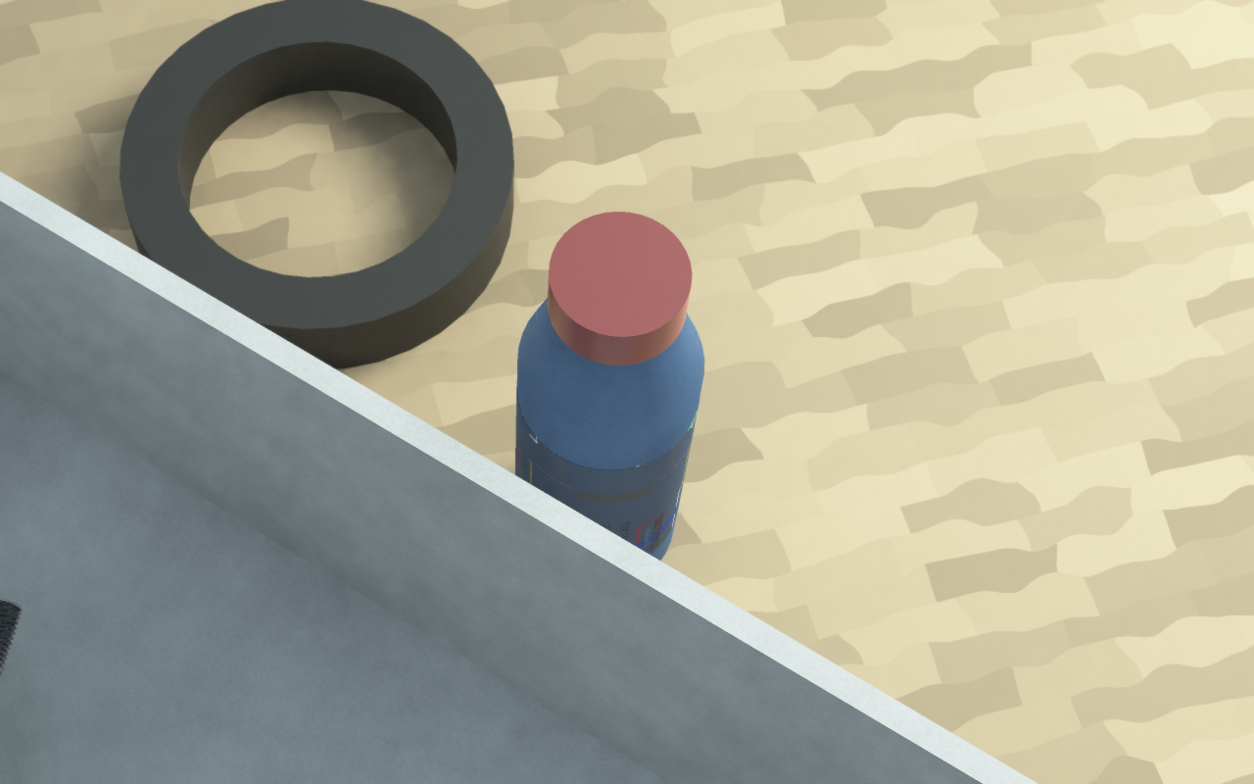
Of the two, the spot at pixel x=61, y=631 and the bottle near x=612, y=378, the farther is the spot at pixel x=61, y=631.
In this image, the depth of the spot at pixel x=1238, y=723 is roughly 53.3 cm.
The scene depth at the spot at pixel x=211, y=172 is 59.0 cm.
The spot at pixel x=489, y=236 sits 55.8 cm from the camera.
The spot at pixel x=675, y=559 appears at a camera distance of 54.5 cm.
The straight-line distance between the bottle near x=612, y=378 and the spot at pixel x=489, y=236 is 12.6 cm.
The photo places the spot at pixel x=227, y=19 at a depth of 58.4 cm.
